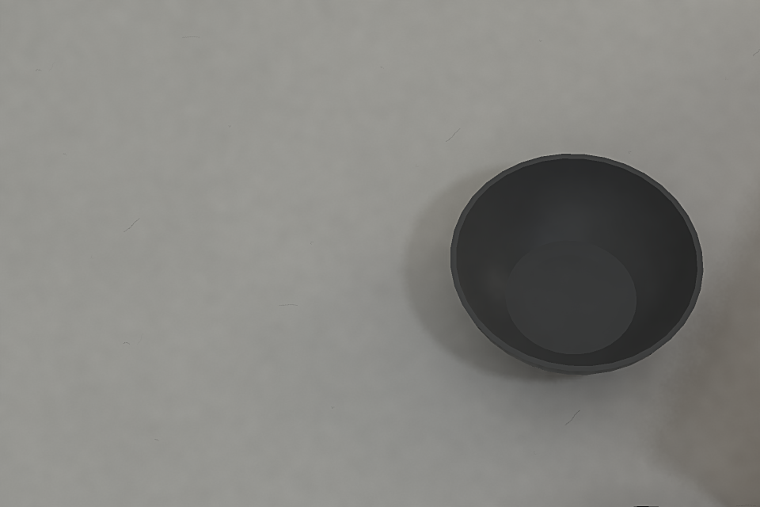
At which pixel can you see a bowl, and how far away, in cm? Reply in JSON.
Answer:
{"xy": [576, 263], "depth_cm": 124.7}

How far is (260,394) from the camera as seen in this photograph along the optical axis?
121.1 cm

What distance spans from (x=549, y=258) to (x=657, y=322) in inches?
2.80

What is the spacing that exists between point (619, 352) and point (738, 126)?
16.6 cm

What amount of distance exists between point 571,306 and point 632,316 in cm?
3.2

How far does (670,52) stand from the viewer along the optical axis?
1.322 metres

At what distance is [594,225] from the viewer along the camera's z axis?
4.104 ft

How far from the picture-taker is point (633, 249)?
1244mm

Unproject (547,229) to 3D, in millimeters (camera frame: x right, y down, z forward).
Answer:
(89, -13, 1252)

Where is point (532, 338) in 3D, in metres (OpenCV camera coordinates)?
(0.079, 0.044, 1.223)

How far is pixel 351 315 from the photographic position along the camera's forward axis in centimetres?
123.5

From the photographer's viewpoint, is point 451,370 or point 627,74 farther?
point 627,74

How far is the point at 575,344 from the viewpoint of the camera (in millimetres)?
1222

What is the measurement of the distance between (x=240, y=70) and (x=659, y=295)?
0.269 metres

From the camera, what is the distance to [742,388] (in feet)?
3.983

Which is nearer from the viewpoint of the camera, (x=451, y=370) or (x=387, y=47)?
(x=451, y=370)

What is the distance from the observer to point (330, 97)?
4.282ft
